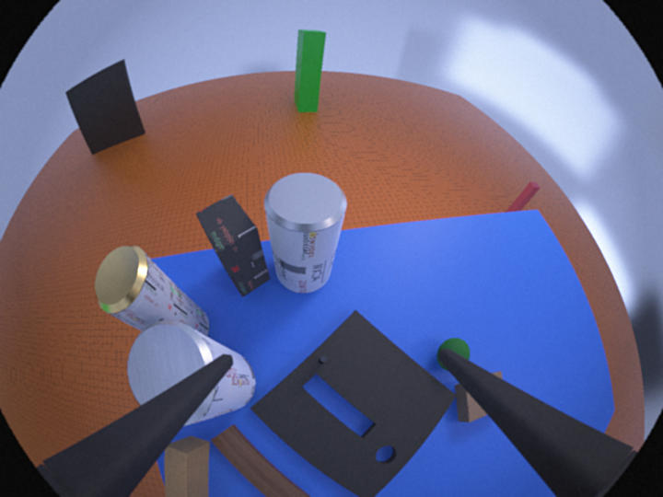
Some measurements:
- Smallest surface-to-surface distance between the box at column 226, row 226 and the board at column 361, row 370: 96mm
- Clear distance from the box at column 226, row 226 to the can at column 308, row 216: 9mm
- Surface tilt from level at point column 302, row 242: 90 degrees
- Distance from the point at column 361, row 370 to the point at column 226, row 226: 187mm
